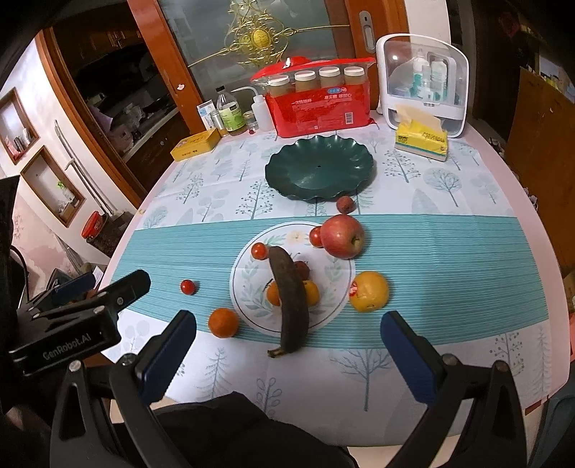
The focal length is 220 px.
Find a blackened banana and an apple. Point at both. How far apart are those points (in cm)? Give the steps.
Blackened banana: at (292, 301), depth ≈ 25.9 cm
Apple: at (341, 236), depth ≈ 29.0 cm
Gap in the image plane ≈ 10.5 cm
Depth gap = 29.0 − 25.9 = 3.1 cm
Straight-line distance = √(gap in the image plane² + depth gap²) = √(10.5² + 3.1²) = 10.9 cm
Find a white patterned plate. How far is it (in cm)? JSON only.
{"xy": [248, 288], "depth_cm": 34.5}
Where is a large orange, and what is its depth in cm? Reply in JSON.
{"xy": [369, 291], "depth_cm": 25.1}
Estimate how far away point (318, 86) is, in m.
0.46
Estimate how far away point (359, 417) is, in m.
0.20
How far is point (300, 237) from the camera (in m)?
0.38
